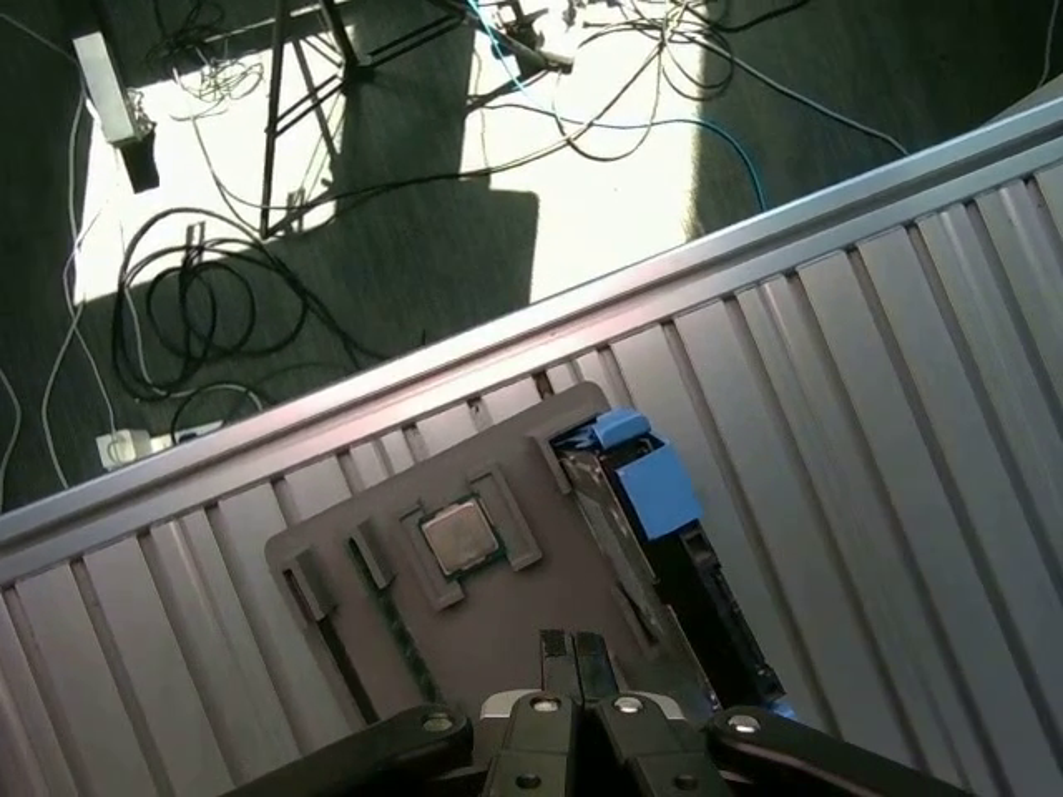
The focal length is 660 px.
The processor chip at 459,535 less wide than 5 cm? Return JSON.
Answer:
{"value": true}
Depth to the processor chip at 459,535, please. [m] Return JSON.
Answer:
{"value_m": 0.351}
